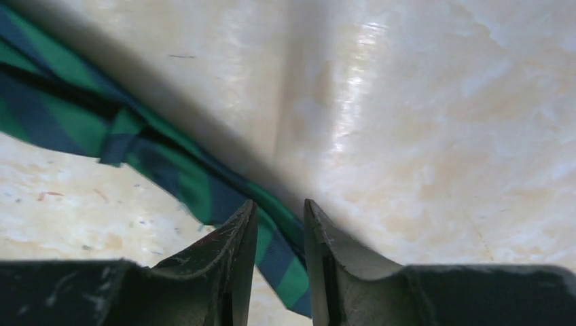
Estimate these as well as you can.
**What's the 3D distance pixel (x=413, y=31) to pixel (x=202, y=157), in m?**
0.129

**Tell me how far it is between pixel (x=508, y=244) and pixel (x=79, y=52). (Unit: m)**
0.294

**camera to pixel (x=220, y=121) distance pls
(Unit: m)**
0.166

